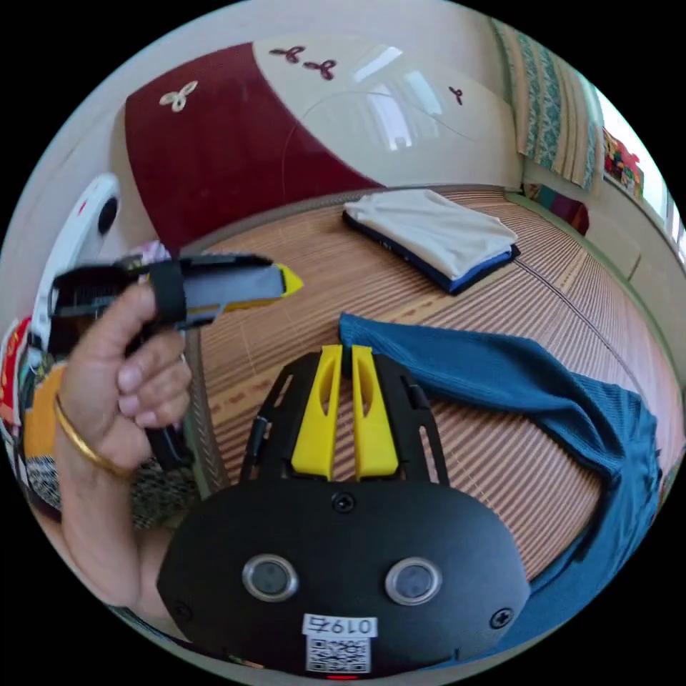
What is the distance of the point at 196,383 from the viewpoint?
24.2cm

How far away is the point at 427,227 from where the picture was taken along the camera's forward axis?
0.36 meters

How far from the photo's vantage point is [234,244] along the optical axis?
1.460ft

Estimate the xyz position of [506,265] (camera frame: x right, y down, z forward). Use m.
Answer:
(0.369, -0.191, 0.347)

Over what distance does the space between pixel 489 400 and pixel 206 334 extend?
41.3 centimetres

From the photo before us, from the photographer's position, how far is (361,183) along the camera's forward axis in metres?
0.47

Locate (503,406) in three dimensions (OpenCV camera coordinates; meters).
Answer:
(0.174, 0.063, 0.174)

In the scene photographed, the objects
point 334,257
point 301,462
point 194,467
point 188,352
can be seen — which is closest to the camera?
point 301,462

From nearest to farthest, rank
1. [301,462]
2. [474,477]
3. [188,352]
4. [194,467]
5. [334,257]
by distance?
1. [301,462]
2. [474,477]
3. [194,467]
4. [188,352]
5. [334,257]

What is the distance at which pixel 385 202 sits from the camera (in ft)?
1.37

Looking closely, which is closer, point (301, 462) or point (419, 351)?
point (301, 462)

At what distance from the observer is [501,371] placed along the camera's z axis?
7.92 inches

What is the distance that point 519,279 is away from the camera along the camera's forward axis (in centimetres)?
32.0

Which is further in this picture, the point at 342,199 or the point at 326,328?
the point at 342,199

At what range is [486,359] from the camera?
21.3cm

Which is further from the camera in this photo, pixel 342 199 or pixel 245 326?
pixel 342 199

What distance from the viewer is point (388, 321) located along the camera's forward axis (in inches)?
10.99

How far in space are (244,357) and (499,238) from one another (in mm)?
532

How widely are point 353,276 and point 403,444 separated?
32.0 cm

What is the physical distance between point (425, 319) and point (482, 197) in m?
0.90

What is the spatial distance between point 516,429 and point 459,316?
0.18m

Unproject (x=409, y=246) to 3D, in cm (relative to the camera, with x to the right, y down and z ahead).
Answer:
(11.7, -18.8, 33.0)

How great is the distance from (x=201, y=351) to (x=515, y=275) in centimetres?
62.8
